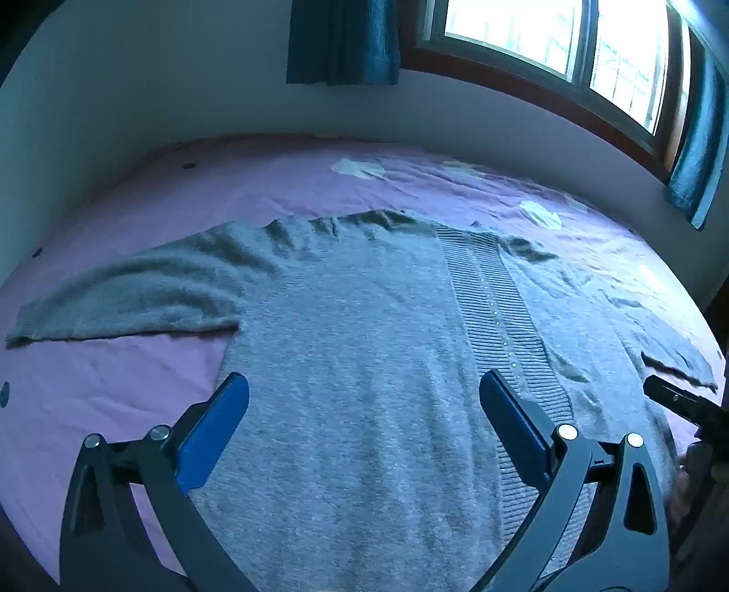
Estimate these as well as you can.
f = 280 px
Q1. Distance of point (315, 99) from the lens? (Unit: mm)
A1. 600 mm

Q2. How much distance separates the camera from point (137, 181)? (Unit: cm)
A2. 46.1 cm

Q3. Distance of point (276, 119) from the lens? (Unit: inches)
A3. 25.0 in

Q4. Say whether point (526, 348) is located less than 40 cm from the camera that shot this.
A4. yes

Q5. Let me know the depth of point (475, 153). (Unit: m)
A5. 0.664 m

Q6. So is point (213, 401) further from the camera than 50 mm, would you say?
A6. yes

